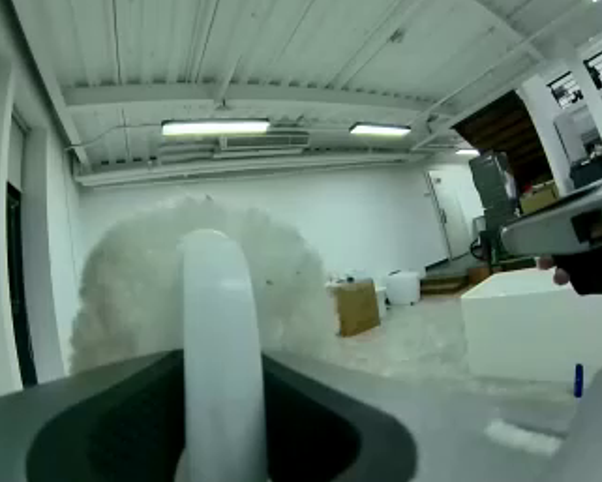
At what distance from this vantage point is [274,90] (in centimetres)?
261.2

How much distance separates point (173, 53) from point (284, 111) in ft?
5.157

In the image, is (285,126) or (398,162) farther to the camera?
(398,162)

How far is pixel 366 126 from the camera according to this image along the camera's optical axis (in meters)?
3.467

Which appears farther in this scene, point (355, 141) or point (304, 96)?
point (355, 141)

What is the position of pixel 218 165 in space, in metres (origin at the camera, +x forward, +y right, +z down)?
(3.331, -0.991, -0.934)

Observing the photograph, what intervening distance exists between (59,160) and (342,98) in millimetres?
3058

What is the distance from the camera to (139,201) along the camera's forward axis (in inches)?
122.79

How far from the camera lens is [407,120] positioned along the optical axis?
4.132 meters

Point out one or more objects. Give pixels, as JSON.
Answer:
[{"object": "curved white handle", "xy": [222, 368]}]

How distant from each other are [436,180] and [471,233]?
1.393 meters

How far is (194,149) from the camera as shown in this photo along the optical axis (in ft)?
10.538

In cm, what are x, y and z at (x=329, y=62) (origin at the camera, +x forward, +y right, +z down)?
(255.8, 36.1, -171.7)

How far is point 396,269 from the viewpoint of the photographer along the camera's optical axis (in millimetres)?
5104

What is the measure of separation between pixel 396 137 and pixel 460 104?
1.150 metres

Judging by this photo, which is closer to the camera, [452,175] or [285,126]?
[285,126]

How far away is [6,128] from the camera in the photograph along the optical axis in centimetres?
91.3

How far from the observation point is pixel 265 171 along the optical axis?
4108 mm
